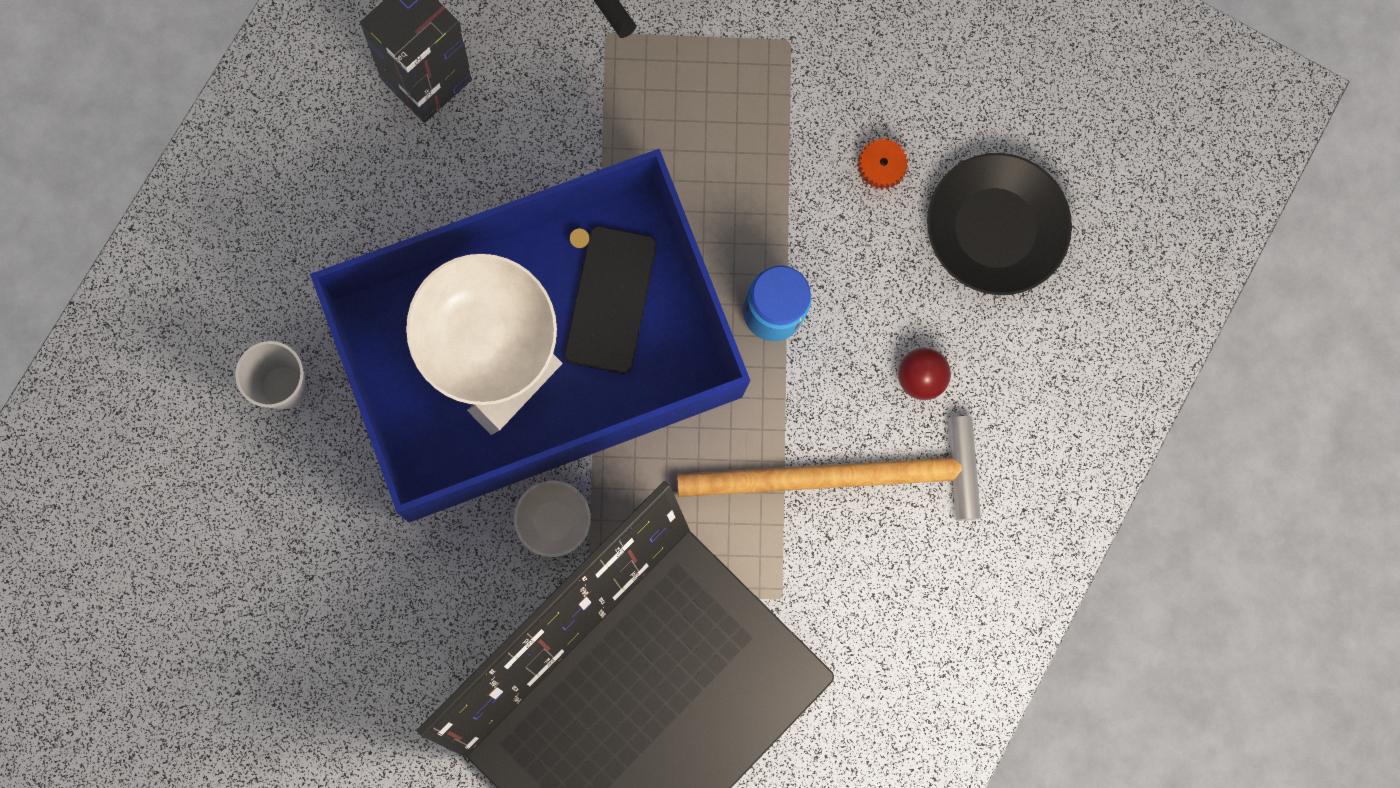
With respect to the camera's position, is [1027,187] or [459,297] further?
[1027,187]

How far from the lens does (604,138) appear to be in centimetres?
207.7

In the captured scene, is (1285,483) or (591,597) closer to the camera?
(591,597)

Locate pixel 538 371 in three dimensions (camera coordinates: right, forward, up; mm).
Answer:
(-164, 1922, 23)

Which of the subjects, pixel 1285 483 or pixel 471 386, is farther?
pixel 1285 483

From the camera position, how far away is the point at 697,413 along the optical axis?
6.651ft

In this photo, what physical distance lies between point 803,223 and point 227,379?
2.115 ft

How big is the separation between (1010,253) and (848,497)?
0.325 m

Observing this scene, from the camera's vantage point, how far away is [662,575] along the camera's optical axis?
78.64 inches

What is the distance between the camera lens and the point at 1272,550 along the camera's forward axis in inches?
115.81

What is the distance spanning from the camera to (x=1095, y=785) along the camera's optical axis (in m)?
2.874

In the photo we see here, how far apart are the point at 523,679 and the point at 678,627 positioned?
181 millimetres

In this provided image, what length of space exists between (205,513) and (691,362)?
54.0cm

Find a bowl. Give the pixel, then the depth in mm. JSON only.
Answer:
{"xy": [481, 329], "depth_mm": 1948}

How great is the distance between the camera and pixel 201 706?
1.966 m

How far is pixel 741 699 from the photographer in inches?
78.04

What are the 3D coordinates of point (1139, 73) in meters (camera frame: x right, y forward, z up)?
(0.493, 2.121, 0.360)

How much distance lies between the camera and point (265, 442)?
6.596 feet
